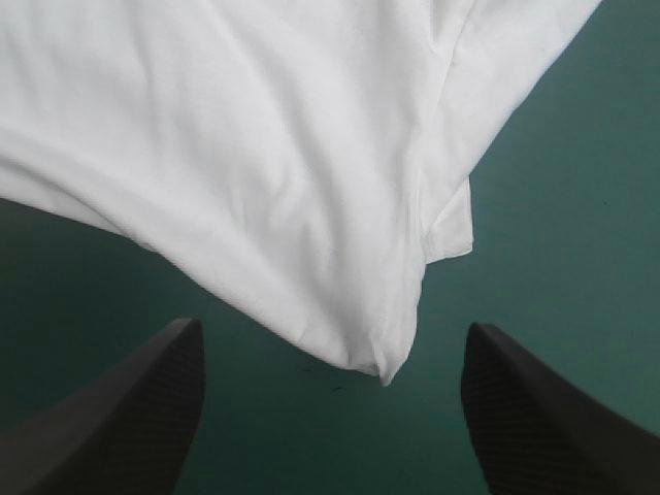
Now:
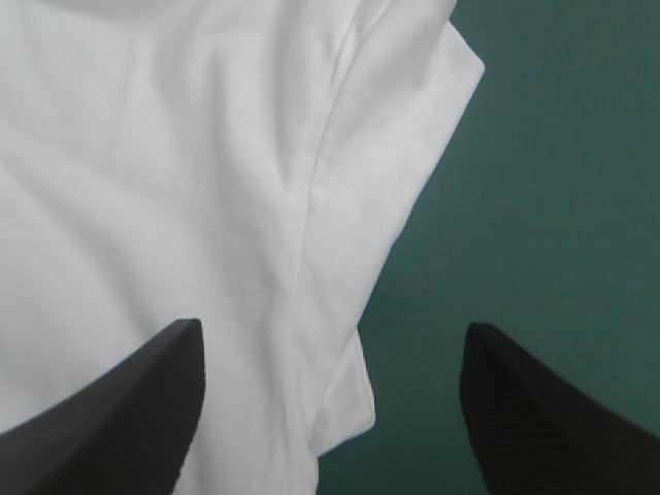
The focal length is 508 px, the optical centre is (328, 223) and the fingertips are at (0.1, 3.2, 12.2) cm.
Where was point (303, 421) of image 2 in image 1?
[420, 227]
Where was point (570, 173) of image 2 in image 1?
out of view
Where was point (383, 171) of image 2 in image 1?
[519, 44]
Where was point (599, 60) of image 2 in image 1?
out of view
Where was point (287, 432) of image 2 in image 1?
[408, 230]
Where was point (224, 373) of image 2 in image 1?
[363, 181]
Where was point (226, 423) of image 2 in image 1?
[361, 217]
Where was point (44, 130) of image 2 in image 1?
out of view
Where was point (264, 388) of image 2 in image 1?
[394, 197]
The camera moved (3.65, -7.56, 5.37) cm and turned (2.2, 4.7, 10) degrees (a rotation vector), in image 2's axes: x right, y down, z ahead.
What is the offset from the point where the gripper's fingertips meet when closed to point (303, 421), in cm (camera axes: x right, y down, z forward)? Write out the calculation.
Same point in image 1: (420, 227)
Lens distortion: small
Without the rotation = (420, 227) rotated by (-2.2, -4.7, -10) degrees = (379, 234)
Disparity in y = 234 - 421 = -187 px
Pixels from centre = 234 - 223 = 11 px
Depth = (focal length * move down - pixels from centre * move ahead) / disparity = (508 * (-7.56) - 11 * 5.37) / (-187) = (-3840.48 - 59.07) / (-187) = -3899.55 / (-187) = 20.9 cm
Right of the camera = (x - centre x) * depth / focal length = (303 - 328) * 20.9 / 508 = -1.0 cm
Down from the camera = (y - centre y) * depth / focal length = (421 - 223) * 20.9 / 508 = 8.1 cm
From the fingertips = (right, down, depth) - fingertips = (-1.0, 8.1, 20.9) - (0.1, 3.2, 12.2) = (-1.1, 4.9, 8.7) cm
Is that point where the fingertips would close? no
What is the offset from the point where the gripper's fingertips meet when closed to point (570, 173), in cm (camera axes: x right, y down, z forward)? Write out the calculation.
Same point in image 1: out of view, so can't triangulate
Estimated depth: about 24.2 cm
Right of the camera = (x - centre x) * depth / focal length = (570 - 328) * 24.2 / 508 = 11.5 cm
Down from the camera = (y - centre y) * depth / focal length = (173 - 223) * 24.2 / 508 = -2.4 cm
From the fingertips = (right, down, depth) - fingertips = (11.5, -2.4, 24.2) - (0.1, 3.2, 12.2) = (11.4, -5.6, 12.0) cm
Is that point where the fingertips would close? no
